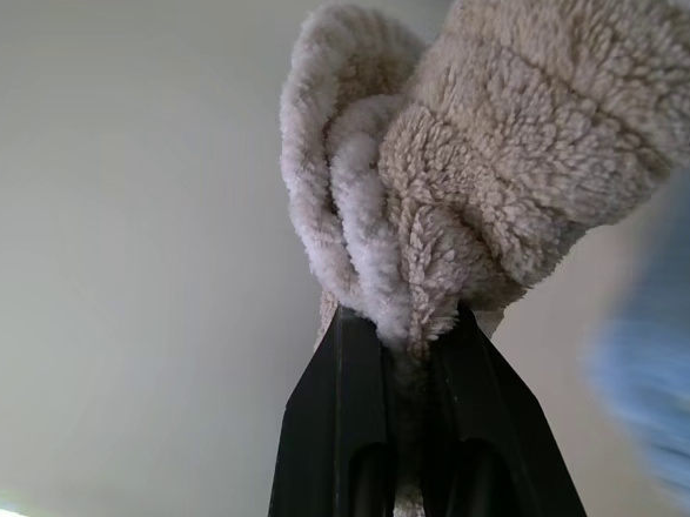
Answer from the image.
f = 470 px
depth at the spot at pixel column 564, row 80 = 6.1 cm
3D distance between the spot at pixel column 562, row 247 and the spot at pixel column 82, row 166 = 89.5 cm
camera range to the spot at pixel column 551, row 490 = 5.6 cm
dist the spot at pixel column 347, row 212 to the spot at pixel column 682, row 26 = 4.8 cm
closer to camera (the spot at pixel column 347, row 212 vs the spot at pixel column 82, row 166) = the spot at pixel column 347, row 212
the spot at pixel column 297, row 414 depth estimate = 6.3 cm
